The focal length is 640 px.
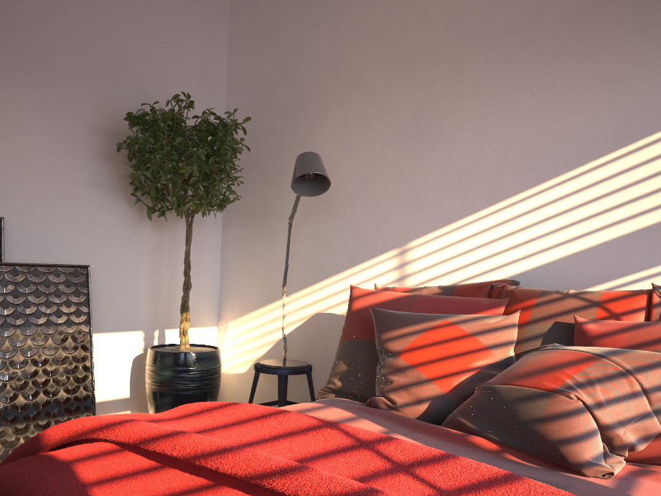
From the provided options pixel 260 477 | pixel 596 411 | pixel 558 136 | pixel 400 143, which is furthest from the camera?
pixel 400 143

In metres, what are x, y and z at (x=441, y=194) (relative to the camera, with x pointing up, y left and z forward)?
(0.27, -0.58, 3.32)

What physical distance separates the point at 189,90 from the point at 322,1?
1025mm

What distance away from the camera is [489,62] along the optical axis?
320 cm

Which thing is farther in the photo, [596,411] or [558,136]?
[558,136]

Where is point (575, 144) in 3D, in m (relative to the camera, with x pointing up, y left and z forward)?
(0.46, -1.10, 2.90)

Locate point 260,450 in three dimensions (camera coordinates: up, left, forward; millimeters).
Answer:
(-505, 174, 1558)

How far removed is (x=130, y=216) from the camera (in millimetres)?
3885

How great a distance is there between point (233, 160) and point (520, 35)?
1.78 meters

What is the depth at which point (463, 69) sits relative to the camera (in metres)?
3.29

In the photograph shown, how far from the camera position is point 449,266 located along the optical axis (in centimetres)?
327

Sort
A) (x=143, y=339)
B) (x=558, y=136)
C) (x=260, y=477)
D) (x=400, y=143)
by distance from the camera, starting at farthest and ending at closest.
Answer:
(x=143, y=339) → (x=400, y=143) → (x=558, y=136) → (x=260, y=477)

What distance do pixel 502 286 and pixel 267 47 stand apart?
2.33 m

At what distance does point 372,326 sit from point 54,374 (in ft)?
5.67

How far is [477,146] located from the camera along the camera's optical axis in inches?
126

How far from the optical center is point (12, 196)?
3.35m

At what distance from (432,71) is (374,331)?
1492 mm

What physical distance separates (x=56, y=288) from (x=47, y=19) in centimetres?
145

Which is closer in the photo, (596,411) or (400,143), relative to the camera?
(596,411)

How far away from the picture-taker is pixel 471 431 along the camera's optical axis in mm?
2023

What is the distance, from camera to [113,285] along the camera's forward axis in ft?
12.4

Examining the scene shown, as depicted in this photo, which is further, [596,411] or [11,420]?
[11,420]

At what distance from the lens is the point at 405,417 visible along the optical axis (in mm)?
2142
